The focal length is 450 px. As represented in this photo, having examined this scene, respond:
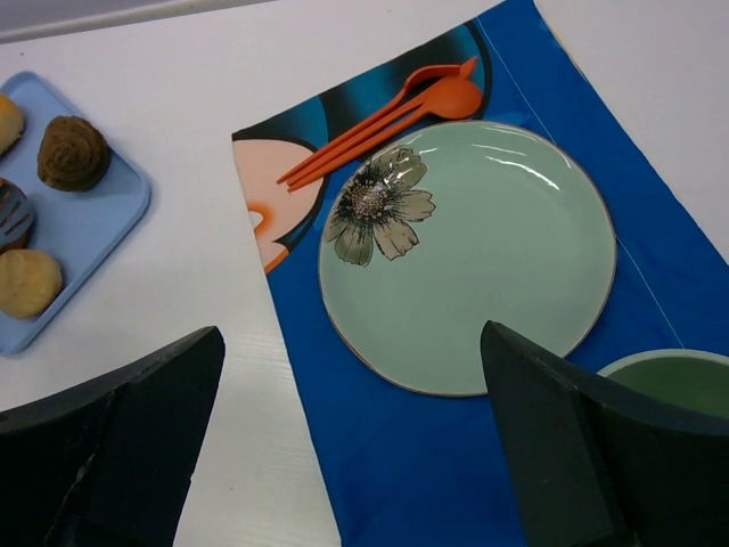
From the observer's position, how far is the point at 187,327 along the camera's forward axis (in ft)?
1.220

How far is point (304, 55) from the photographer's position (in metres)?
0.425

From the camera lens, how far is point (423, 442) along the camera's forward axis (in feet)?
0.958

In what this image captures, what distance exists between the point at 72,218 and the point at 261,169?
0.693 ft

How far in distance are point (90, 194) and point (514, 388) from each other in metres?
0.475

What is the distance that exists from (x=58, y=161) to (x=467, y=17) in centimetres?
38.6

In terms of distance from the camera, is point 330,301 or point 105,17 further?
point 105,17

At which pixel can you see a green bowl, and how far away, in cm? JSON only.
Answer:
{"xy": [672, 382], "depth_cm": 18.1}

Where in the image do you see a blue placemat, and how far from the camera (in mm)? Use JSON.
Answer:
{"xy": [376, 479], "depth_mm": 293}

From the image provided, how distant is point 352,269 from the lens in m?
0.334

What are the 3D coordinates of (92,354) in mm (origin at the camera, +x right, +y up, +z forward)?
(-240, -69, 391)

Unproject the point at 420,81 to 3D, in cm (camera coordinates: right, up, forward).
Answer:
(4.5, 16.2, 37.2)

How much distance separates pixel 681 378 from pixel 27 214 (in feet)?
1.743

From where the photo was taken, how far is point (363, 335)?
12.29 inches

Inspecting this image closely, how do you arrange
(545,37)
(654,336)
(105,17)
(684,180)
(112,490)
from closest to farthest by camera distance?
(112,490)
(654,336)
(684,180)
(545,37)
(105,17)

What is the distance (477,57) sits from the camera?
0.366m

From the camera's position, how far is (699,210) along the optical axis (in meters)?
0.288

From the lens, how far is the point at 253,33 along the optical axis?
45.4cm

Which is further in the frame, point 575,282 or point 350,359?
point 350,359
